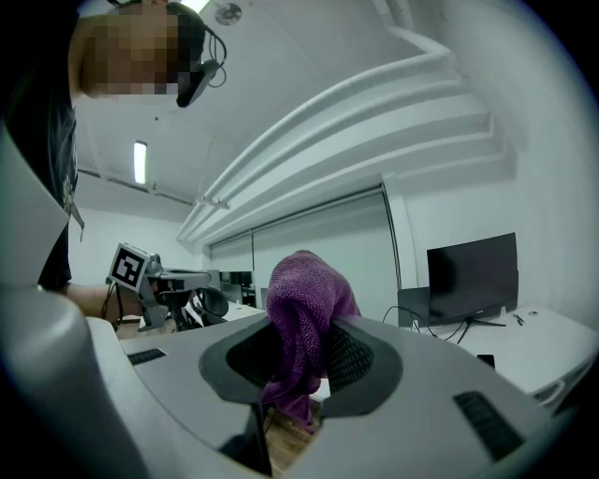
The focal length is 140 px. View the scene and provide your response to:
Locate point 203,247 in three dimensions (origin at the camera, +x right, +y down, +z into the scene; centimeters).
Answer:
(-214.3, 18.2, 274.5)

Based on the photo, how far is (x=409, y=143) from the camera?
0.77 m

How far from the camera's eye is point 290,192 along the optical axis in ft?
4.48

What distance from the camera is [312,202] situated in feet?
4.34

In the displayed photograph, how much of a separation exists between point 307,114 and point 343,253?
41.52 inches

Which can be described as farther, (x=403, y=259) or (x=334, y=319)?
(x=403, y=259)

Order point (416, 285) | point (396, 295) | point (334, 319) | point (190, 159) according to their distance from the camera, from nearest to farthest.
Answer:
point (334, 319), point (416, 285), point (396, 295), point (190, 159)

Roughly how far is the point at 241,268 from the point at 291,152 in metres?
1.80

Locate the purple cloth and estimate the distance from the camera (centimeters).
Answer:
[305,299], 8.0 centimeters

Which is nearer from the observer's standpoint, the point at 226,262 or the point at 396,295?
the point at 396,295

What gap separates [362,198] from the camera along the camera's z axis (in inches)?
45.46

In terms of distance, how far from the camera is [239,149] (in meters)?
2.02

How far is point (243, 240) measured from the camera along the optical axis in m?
2.10

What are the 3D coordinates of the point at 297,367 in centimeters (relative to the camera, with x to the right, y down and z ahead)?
(-0.3, 8.6, 7.6)

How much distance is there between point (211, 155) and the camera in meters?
2.04

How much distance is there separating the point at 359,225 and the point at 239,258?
5.974ft

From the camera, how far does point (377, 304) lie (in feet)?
3.25

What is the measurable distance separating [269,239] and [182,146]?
224.0 centimetres
